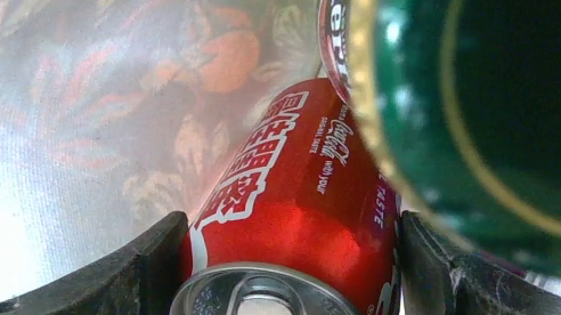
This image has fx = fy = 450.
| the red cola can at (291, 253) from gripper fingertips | 0.052m |
